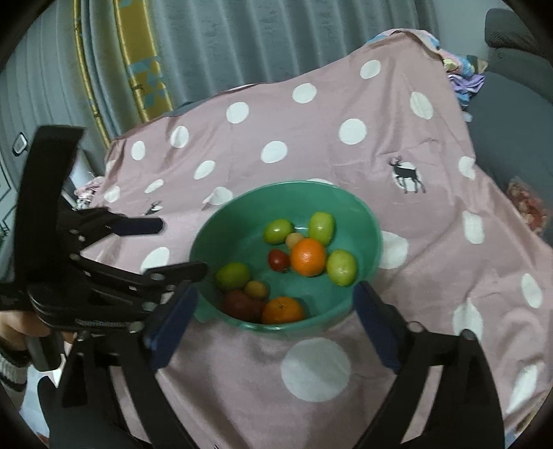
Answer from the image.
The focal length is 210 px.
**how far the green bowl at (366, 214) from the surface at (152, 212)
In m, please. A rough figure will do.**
0.49 metres

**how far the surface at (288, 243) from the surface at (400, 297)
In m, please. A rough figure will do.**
0.16 metres

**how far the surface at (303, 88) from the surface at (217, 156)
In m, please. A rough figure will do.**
0.31 metres

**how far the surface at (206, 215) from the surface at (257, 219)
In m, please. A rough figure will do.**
0.11 metres

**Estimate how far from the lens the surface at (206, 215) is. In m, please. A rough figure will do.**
0.36 metres

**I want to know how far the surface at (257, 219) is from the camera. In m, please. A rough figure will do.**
0.31 metres

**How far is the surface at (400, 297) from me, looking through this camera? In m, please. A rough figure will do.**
0.21 metres

